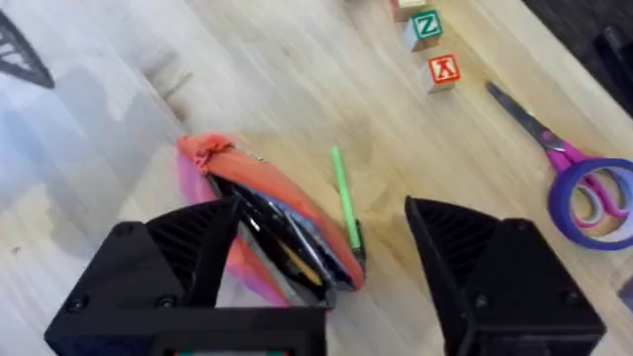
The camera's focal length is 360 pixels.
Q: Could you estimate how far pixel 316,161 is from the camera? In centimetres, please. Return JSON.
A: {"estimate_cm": 41.0}
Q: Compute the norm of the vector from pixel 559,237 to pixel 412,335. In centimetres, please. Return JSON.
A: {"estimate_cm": 19.5}
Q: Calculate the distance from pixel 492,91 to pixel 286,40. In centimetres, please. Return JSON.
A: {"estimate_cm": 24.7}
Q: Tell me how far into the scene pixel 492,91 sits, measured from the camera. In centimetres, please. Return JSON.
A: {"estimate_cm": 41.7}
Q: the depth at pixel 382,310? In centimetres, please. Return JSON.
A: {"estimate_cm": 38.9}
